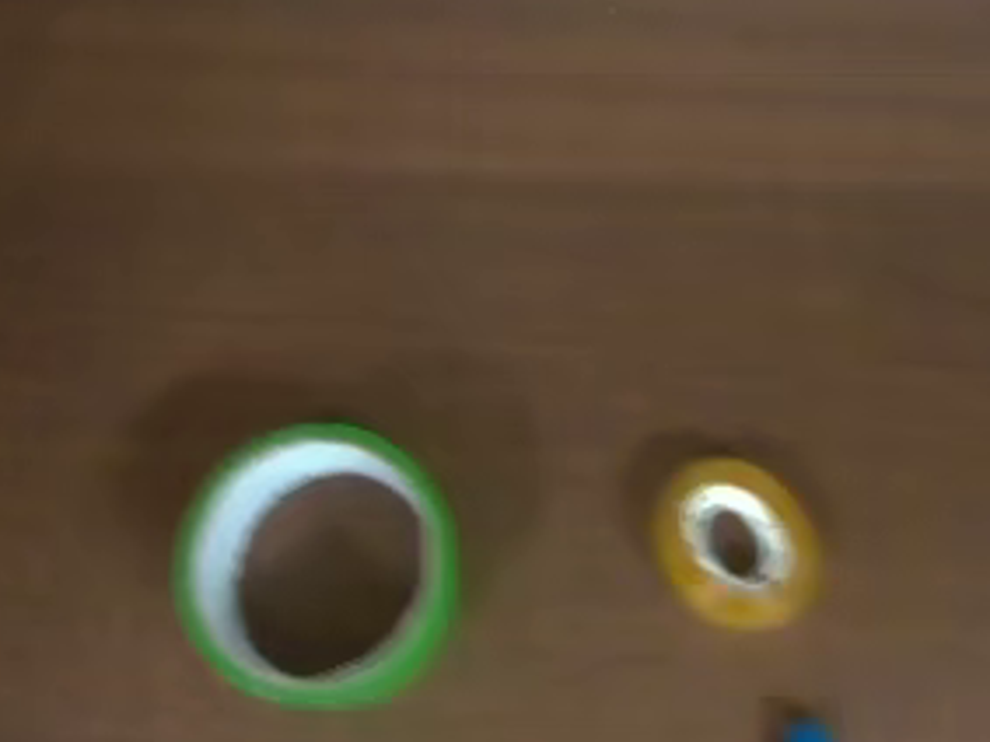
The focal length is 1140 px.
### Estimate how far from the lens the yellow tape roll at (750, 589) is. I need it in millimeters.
397mm.

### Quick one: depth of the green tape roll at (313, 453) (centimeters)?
Somewhere near 39.8cm.

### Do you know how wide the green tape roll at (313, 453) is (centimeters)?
Looks like 9.2cm.

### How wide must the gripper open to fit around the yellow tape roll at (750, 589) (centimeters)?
6.1cm wide.

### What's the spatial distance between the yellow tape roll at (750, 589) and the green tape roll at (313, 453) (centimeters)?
The distance is about 16.0cm.

